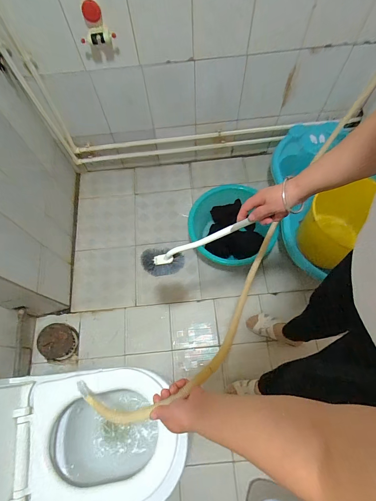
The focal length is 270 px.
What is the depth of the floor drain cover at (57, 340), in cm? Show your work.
Endpoints: (36, 342), (78, 342)
Physical size ≈ 18.8 cm
Size in pixels = 78 - 36 = 42 px
Depth = focal length * physical size / size in pixels = 270 * 18.8 / 42 = 120.9 cm
